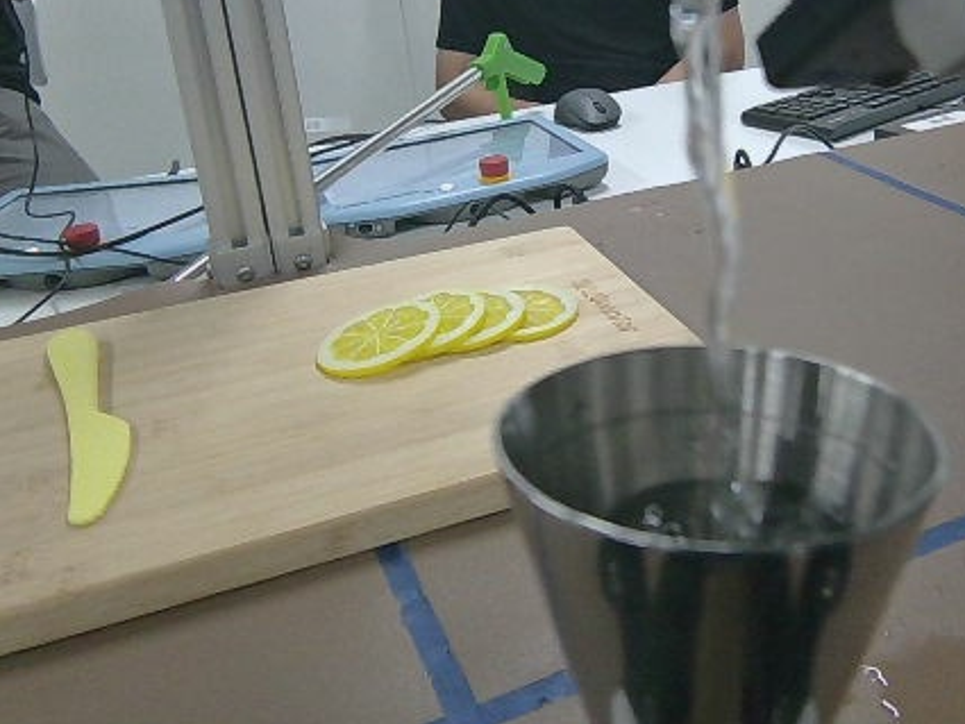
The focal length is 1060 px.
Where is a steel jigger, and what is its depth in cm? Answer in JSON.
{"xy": [718, 561], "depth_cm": 9.4}
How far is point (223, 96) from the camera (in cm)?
57.9
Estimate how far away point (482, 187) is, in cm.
101.6
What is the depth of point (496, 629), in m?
0.338
